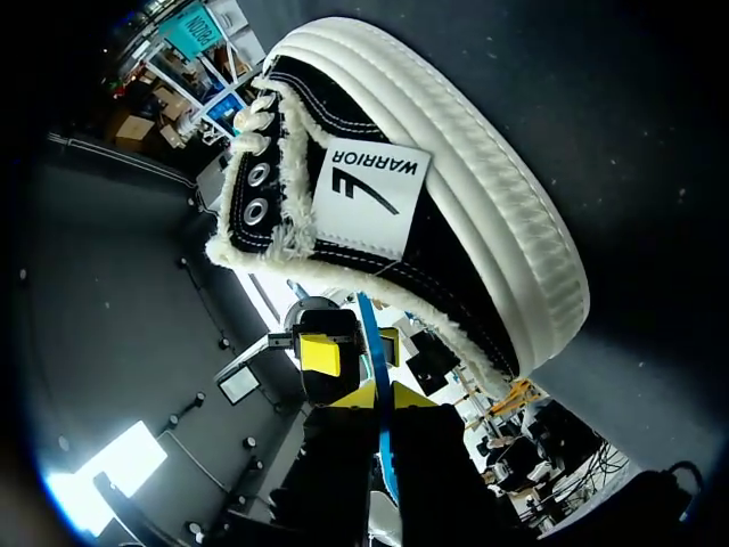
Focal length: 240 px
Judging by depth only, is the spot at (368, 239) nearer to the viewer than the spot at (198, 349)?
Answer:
yes
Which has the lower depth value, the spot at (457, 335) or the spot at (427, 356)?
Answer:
spot at (457, 335)
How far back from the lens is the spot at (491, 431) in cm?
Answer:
227.3
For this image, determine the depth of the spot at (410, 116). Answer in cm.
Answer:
6.4
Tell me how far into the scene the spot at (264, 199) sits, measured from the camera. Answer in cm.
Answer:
8.1
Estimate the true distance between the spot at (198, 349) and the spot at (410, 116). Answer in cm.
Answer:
309.5
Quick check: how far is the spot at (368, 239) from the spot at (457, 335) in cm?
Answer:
4.1
